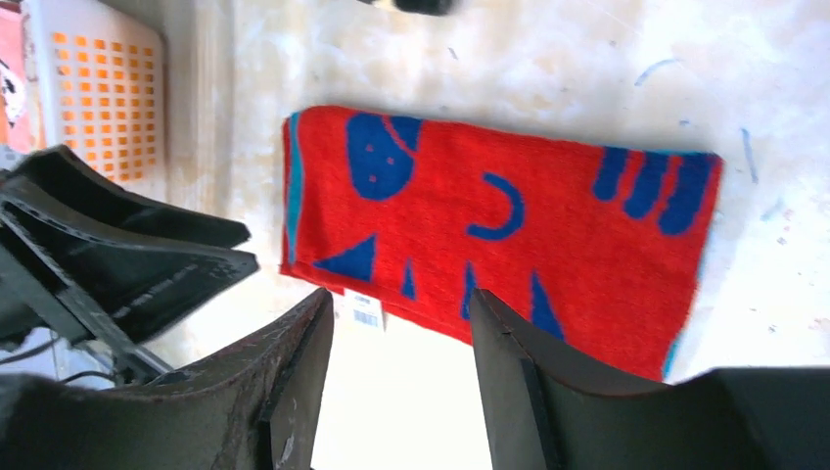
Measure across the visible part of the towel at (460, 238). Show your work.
Real span ≈ 25.3 cm
Endpoints: (286, 216), (697, 268)
Span in pixels = √((697 - 286)² + (268 - 216)²) = 414 px
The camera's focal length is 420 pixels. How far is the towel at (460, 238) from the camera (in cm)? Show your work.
Distance = focal length · real span / span in pixels = 420 · 25.3 / 414 = 25.7 cm
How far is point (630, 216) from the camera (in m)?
0.19
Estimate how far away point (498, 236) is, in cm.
23.1
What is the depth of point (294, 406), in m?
0.10
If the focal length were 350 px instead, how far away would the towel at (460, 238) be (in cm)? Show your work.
Distance = focal length · real span / span in pixels = 350 · 25.3 / 414 = 21.4 cm
